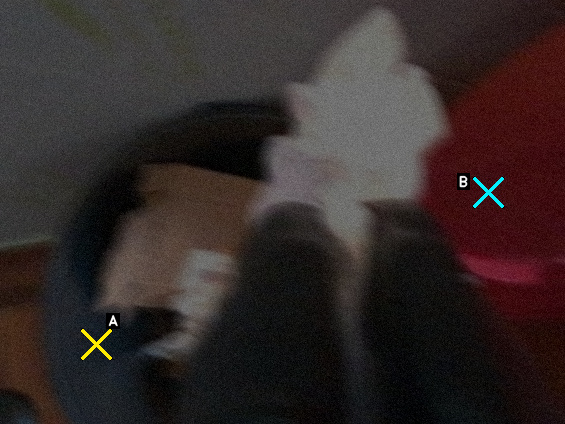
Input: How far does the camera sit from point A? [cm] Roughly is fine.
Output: 48 cm.
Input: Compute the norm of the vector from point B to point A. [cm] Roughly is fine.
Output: 34 cm.
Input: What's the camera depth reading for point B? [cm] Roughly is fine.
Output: 31 cm.
